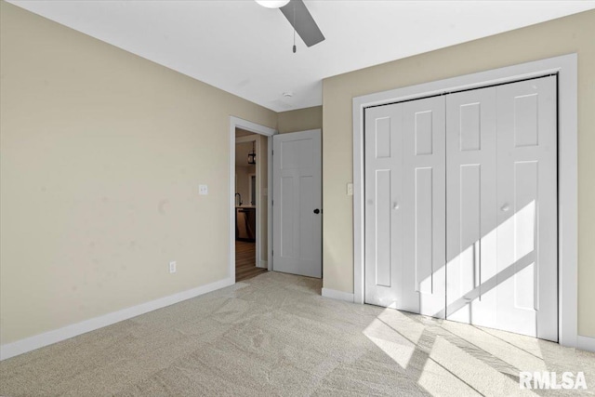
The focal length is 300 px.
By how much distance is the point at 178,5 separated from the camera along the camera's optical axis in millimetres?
2193

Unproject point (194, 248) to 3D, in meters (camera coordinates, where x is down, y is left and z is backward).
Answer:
(0.59, 1.22, -3.57)

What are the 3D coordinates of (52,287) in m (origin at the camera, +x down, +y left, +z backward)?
(0.71, 1.94, -2.39)

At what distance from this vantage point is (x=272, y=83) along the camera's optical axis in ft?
12.0

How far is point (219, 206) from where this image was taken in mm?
3912

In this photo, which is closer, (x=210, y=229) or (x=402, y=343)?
(x=402, y=343)

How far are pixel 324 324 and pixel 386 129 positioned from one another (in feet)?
6.69

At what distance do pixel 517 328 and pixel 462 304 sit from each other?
1.40ft

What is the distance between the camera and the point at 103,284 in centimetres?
271

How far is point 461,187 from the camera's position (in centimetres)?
280

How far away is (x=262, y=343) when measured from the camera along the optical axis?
238cm

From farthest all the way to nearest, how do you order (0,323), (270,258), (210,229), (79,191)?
(270,258) → (210,229) → (79,191) → (0,323)

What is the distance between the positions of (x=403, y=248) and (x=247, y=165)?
7185mm

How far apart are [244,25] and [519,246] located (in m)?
2.93

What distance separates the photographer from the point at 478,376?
195 centimetres

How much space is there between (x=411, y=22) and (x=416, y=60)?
625mm

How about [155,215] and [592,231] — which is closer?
[592,231]

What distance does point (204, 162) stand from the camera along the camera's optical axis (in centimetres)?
371

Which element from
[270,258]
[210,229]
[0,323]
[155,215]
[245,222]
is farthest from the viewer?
[245,222]

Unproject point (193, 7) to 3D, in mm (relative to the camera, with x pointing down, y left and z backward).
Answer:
(-1401, 762, -2221)

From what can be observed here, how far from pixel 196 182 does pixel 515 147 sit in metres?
3.23

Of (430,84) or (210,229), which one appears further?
(210,229)

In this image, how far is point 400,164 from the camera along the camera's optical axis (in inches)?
122
